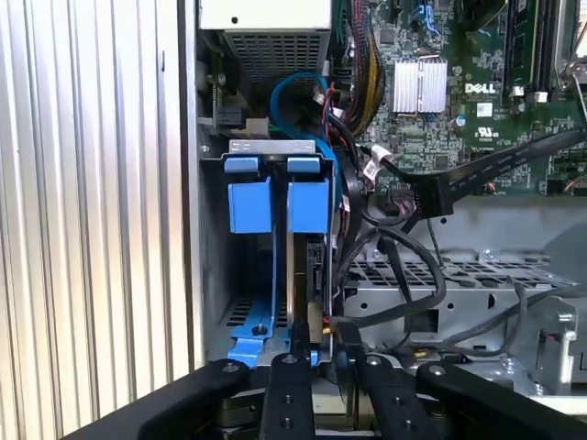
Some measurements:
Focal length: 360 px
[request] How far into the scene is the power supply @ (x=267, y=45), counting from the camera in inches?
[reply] Approx. 7.3 inches
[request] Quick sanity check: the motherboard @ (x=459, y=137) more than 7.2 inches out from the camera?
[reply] Yep
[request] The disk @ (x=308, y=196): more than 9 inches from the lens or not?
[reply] Nope
